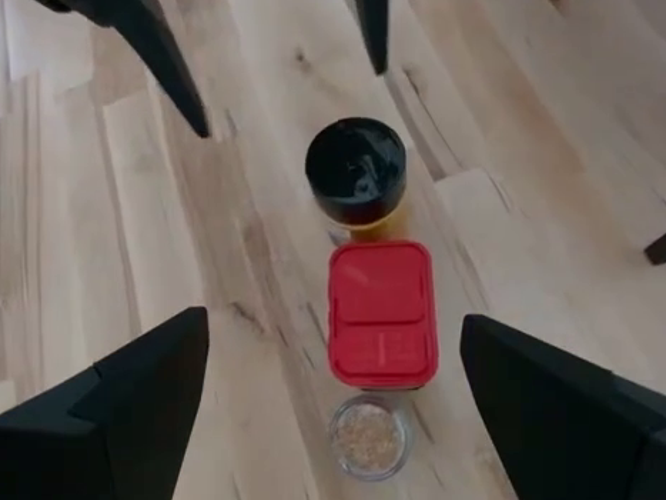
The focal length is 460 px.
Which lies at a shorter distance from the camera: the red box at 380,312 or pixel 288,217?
Closer: the red box at 380,312
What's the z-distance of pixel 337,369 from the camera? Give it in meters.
About 0.208 m.
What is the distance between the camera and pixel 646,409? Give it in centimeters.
6.8 cm, roughly.
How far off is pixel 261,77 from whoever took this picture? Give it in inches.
Close to 14.5 in.
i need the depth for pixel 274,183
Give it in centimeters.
33.5 cm.
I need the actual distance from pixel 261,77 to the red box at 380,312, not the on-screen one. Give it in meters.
Straight line: 0.241 m.
